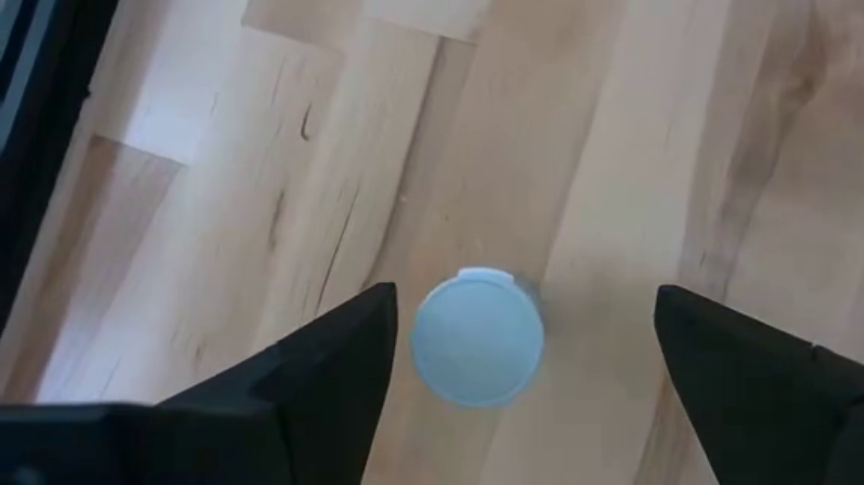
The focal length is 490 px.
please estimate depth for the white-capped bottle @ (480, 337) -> That's 3.7 in.
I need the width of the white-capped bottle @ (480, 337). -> Probably around 1.0 in.
